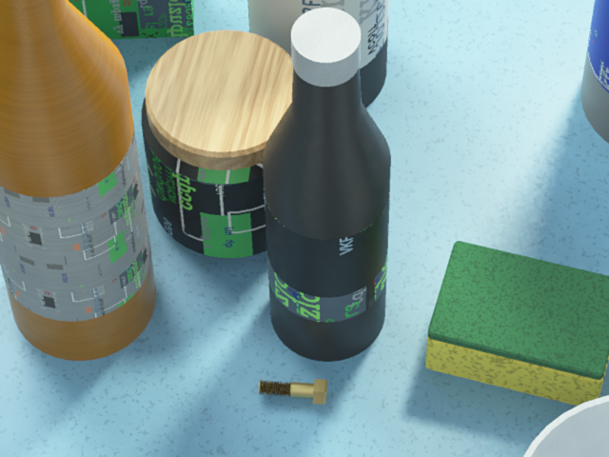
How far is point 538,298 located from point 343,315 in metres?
0.099

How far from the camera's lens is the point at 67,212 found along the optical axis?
0.979 meters

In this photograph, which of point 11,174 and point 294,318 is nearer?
point 11,174

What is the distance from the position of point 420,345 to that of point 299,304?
8.1 centimetres

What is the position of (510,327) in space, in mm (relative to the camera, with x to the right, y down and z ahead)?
(102, 49, 1057)

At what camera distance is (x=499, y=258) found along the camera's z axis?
1.080 meters

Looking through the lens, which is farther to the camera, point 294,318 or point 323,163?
point 294,318

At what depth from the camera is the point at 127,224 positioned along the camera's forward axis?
3.340 ft

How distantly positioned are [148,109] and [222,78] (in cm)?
4.1

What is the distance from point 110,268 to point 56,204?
69mm

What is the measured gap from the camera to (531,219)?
3.730ft

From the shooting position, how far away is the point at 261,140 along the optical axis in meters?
1.051

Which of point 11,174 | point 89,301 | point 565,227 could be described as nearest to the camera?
point 11,174

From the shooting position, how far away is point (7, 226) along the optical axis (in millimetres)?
1001

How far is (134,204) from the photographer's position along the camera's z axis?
101.6 centimetres

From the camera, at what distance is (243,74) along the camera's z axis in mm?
1073

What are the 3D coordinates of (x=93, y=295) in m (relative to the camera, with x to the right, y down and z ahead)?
(-0.103, 0.033, 1.043)
